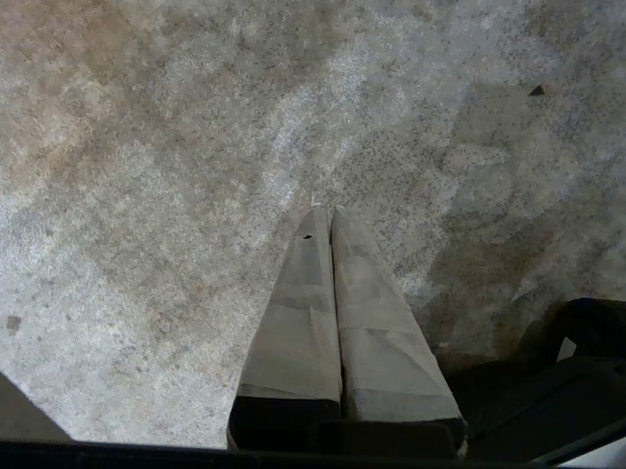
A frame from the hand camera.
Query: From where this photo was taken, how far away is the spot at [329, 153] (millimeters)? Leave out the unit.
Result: 467
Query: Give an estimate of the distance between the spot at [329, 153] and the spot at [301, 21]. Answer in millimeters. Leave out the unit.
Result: 137
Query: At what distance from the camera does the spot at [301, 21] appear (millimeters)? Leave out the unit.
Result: 433
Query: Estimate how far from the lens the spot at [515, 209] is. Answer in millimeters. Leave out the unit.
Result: 487
